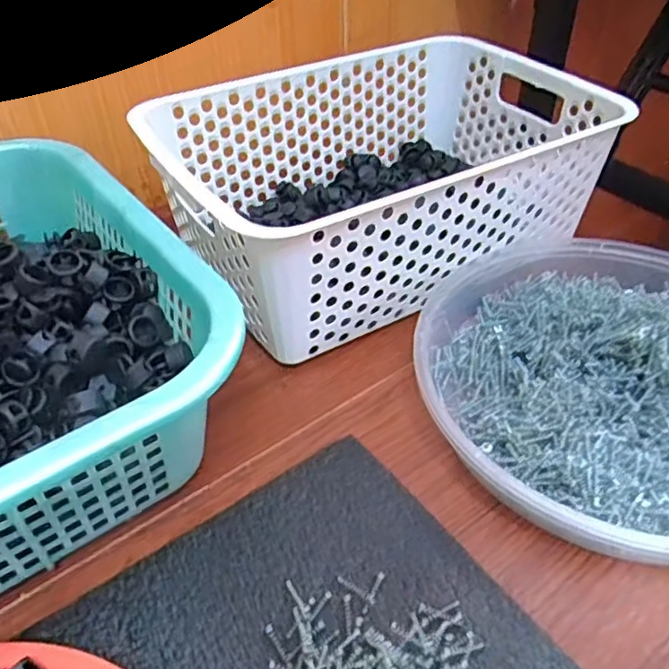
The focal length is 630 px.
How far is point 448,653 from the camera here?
0.262 m

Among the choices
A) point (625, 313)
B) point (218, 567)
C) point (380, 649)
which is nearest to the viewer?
point (380, 649)

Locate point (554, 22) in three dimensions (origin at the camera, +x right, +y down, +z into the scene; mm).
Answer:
(219, -310, 623)

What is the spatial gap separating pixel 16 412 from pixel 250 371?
0.154m

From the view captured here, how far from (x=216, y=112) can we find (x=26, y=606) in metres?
0.347

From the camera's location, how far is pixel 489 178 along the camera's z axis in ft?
1.250

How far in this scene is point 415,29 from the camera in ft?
2.056

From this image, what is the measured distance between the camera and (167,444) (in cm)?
29.0

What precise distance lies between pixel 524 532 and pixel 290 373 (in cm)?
16.8

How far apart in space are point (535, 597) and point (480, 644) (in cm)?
4.3

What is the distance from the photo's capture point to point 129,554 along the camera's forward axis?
0.312 m

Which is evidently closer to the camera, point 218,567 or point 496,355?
point 218,567

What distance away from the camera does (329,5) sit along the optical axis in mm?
556

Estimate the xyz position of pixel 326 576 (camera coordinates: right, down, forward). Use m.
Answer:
(-0.004, 0.112, 0.292)

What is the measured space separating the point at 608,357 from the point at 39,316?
315 mm

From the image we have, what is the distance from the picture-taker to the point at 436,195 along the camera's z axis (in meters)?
0.365

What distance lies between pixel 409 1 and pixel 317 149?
0.200 meters

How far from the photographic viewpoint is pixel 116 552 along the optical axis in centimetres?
31.3

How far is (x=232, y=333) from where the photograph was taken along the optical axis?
0.277 metres

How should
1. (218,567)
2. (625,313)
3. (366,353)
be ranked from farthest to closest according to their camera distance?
(366,353) → (625,313) → (218,567)

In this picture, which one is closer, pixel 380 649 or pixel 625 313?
pixel 380 649

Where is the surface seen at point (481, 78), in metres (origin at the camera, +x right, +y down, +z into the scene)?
(0.125, -0.218, 0.533)
